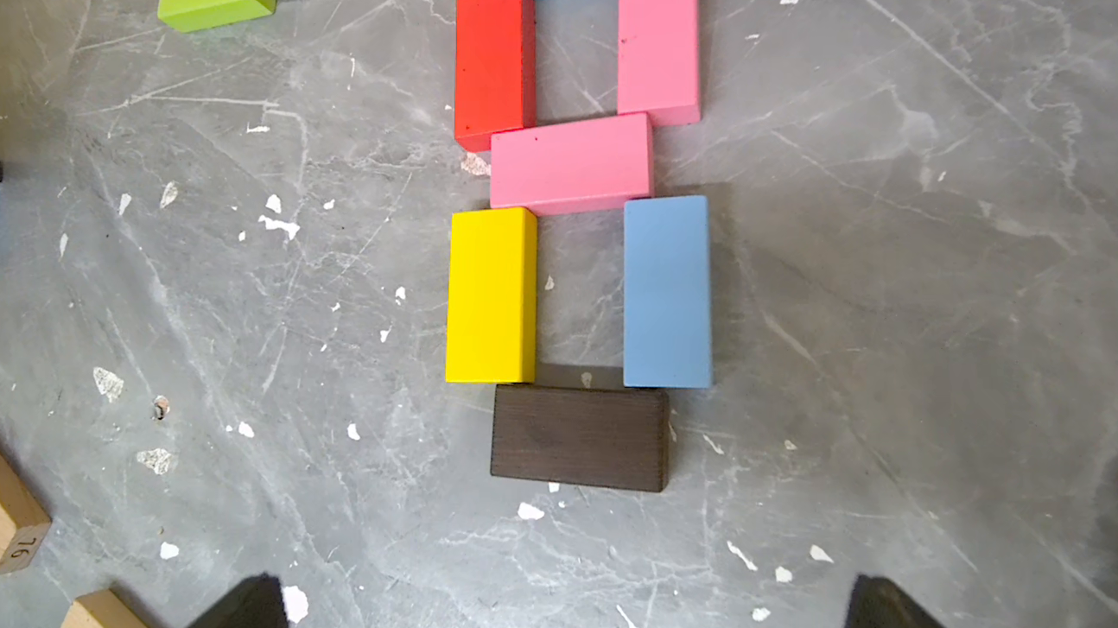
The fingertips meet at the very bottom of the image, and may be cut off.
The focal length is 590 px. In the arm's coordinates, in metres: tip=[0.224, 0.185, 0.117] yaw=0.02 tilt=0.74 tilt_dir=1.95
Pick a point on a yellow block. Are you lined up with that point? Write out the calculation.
Yellow block: pixel (492, 294)
Where the gripper would land if it went straight down: (654, 512)
Gap right in the picture: about -0.054 m
Gap up in the picture: about 0.069 m
Picture right, in the arm's axes = (cos(yaw), sin(yaw)) = (cos(0.02), sin(0.02)) = (1.000, 0.020)
Picture up, in the arm's axes = (-sin(yaw), cos(yaw)) = (-0.020, 1.000)
Move = gap right * picture right + gap up * picture up = -0.054 * (1.000, 0.020) + 0.069 * (-0.020, 1.000) = (-0.055, 0.068) m
Goal = tip + move = (0.224, 0.185) + (-0.055, 0.068) = (0.169, 0.253) m
Distance to move = sqrt((-0.055)^2 + 0.068^2) = 0.087 m
Lined up (within 0.02 m)? 0.087 >= 0.02, so no
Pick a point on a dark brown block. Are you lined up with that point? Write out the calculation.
Dark brown block: pixel (581, 439)
Where the gripper would land if it went straight down: (654, 512)
Gap right in the picture: about -0.021 m
Gap up in the picture: about 0.022 m
Picture right, in the arm's axes = (cos(yaw), sin(yaw)) = (cos(0.02), sin(0.02)) = (1.000, 0.020)
Picture up, in the arm's axes = (-sin(yaw), cos(yaw)) = (-0.020, 1.000)
Move = gap right * picture right + gap up * picture up = -0.021 * (1.000, 0.020) + 0.022 * (-0.020, 1.000) = (-0.021, 0.022) m
Goal = tip + move = (0.224, 0.185) + (-0.021, 0.022) = (0.203, 0.207) m
Distance to move = sqrt((-0.021)^2 + 0.022^2) = 0.030 m
Lined up (within 0.02 m)? 0.030 >= 0.02, so no
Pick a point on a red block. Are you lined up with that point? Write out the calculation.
Red block: pixel (495, 61)
Where the gripper would land if it went straight down: (654, 512)
Gap right in the picture: about -0.054 m
Gap up in the picture: about 0.155 m
Picture right, in the arm's axes = (cos(yaw), sin(yaw)) = (cos(0.02), sin(0.02)) = (1.000, 0.020)
Picture up, in the arm's axes = (-sin(yaw), cos(yaw)) = (-0.020, 1.000)
Move = gap right * picture right + gap up * picture up = -0.054 * (1.000, 0.020) + 0.155 * (-0.020, 1.000) = (-0.057, 0.154) m
Goal = tip + move = (0.224, 0.185) + (-0.057, 0.154) = (0.167, 0.339) m
Distance to move = sqrt((-0.057)^2 + 0.154^2) = 0.164 m
Lined up (within 0.02 m)? 0.164 >= 0.02, so no
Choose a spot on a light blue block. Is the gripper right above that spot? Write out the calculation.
Light blue block: pixel (667, 290)
Where the gripper would land if it went straight down: (654, 512)
Gap right in the picture: about 0.009 m
Gap up in the picture: about 0.068 m
Picture right, in the arm's axes = (cos(yaw), sin(yaw)) = (cos(0.02), sin(0.02)) = (1.000, 0.020)
Picture up, in the arm's axes = (-sin(yaw), cos(yaw)) = (-0.020, 1.000)
Move = gap right * picture right + gap up * picture up = 0.009 * (1.000, 0.020) + 0.068 * (-0.020, 1.000) = (0.008, 0.068) m
Goal = tip + move = (0.224, 0.185) + (0.008, 0.068) = (0.232, 0.253) m
Distance to move = sqrt(0.008^2 + 0.068^2) = 0.068 m
Lined up (within 0.02 m)? 0.068 >= 0.02, so no
